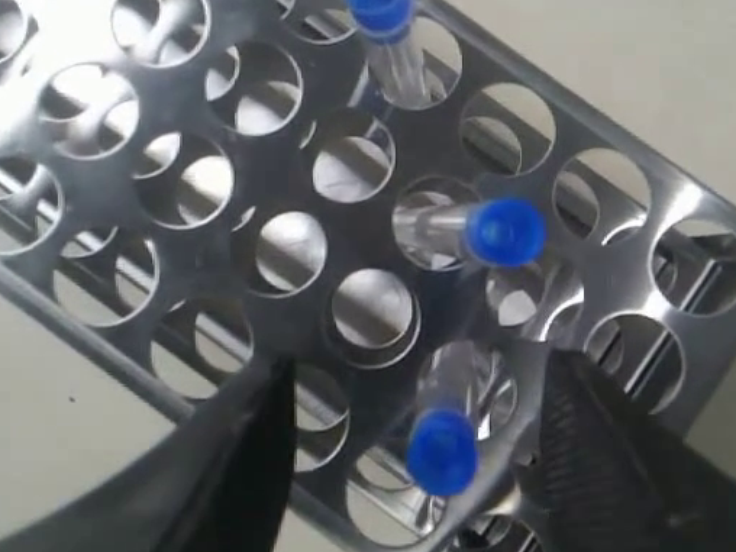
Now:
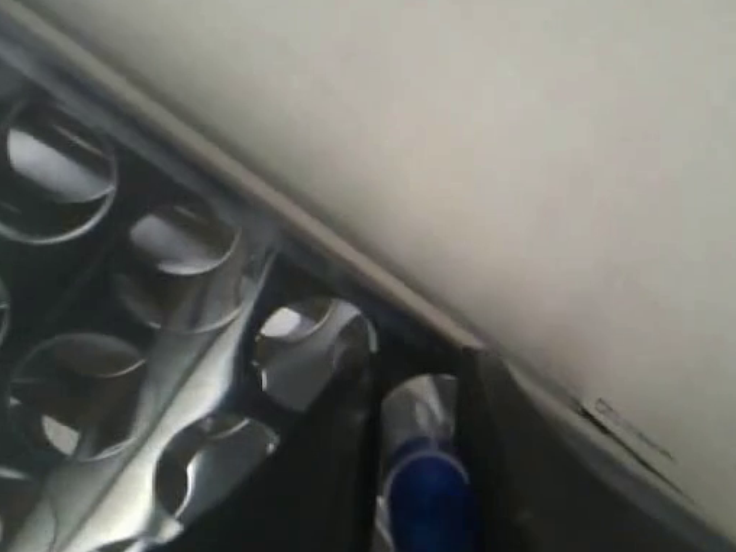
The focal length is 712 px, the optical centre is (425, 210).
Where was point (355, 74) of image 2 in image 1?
out of view
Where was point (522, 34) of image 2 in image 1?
out of view
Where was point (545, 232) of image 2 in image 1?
[599, 85]
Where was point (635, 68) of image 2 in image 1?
out of view
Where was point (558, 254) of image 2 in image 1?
[615, 106]
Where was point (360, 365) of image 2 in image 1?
on the gripper
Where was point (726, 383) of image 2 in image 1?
out of view
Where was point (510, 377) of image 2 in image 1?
on the gripper
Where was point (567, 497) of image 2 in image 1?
on the gripper
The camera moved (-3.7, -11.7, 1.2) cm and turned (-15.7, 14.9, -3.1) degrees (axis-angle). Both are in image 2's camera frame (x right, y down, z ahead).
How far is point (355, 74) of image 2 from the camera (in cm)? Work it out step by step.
In image 1: out of view, so can't triangulate
Depth by eye ≈ 20.0 cm
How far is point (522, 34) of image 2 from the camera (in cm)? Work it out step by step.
In image 1: out of view, so can't triangulate
Depth by eye ≈ 21.2 cm
